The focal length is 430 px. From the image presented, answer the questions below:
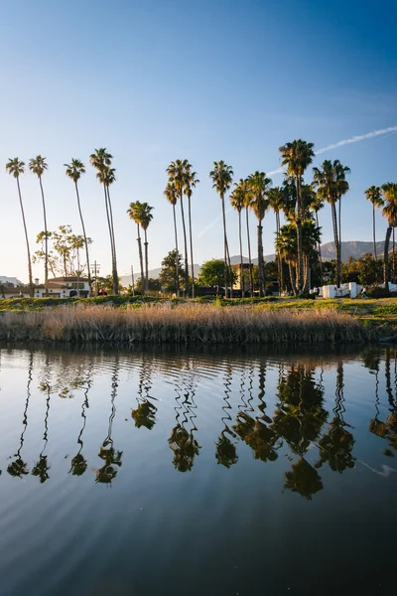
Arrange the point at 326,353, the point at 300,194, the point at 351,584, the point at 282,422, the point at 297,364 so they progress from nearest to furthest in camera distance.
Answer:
1. the point at 351,584
2. the point at 282,422
3. the point at 297,364
4. the point at 326,353
5. the point at 300,194

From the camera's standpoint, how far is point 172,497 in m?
4.61

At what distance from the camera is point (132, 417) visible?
7.79 m

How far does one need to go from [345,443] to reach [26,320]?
22.5 metres

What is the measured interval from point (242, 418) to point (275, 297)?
35478mm

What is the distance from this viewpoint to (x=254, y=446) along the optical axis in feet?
20.2

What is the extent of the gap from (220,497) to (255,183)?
49476 millimetres

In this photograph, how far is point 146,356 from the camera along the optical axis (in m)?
16.5

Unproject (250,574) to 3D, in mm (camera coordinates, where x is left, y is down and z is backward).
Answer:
(-401, 2127, -3299)

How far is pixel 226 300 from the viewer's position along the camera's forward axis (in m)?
41.6

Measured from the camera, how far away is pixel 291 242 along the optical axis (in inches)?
2025

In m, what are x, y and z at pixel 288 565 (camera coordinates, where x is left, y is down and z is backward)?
(-0.71, 2.12, -3.40)

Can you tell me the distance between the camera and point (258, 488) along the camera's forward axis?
4.79 m

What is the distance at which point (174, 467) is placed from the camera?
547 centimetres

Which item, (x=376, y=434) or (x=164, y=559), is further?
(x=376, y=434)

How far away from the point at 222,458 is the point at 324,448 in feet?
4.85

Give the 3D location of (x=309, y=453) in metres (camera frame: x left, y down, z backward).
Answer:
(-1.51, 2.13, -5.87)

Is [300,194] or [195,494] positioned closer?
[195,494]

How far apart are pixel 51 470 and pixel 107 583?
8.22ft

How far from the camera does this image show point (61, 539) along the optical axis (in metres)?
3.80

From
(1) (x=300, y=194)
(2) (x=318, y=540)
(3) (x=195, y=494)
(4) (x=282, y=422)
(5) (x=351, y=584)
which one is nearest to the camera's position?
(5) (x=351, y=584)

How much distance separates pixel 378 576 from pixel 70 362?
13075mm
